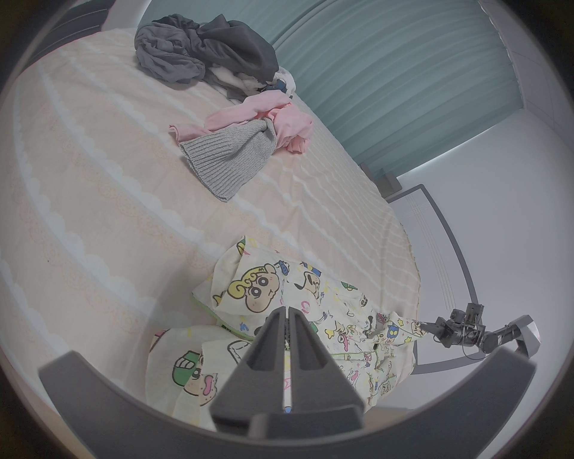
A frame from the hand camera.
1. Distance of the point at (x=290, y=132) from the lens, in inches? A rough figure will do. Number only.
10
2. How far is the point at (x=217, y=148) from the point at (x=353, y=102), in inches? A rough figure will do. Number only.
57
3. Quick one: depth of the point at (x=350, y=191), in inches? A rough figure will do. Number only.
25
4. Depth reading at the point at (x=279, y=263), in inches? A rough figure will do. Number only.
7
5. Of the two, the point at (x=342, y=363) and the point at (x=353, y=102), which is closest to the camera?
point at (x=342, y=363)
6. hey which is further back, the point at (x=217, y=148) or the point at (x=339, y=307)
point at (x=339, y=307)
